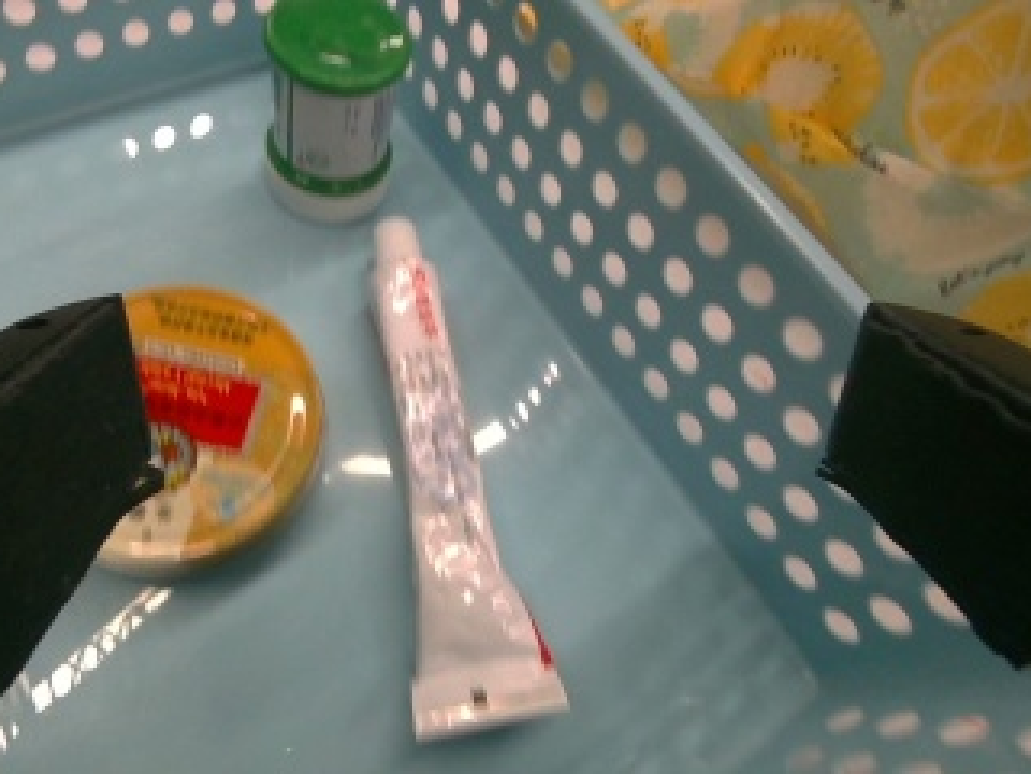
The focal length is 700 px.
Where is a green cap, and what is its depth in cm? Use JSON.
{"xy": [336, 33], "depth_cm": 18.5}
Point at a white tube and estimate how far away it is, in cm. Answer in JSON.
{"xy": [452, 498], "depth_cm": 17.2}
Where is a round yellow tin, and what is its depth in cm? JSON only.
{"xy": [227, 424], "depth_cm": 16.8}
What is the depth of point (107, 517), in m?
0.075
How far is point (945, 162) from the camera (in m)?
0.199
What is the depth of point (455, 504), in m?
0.171
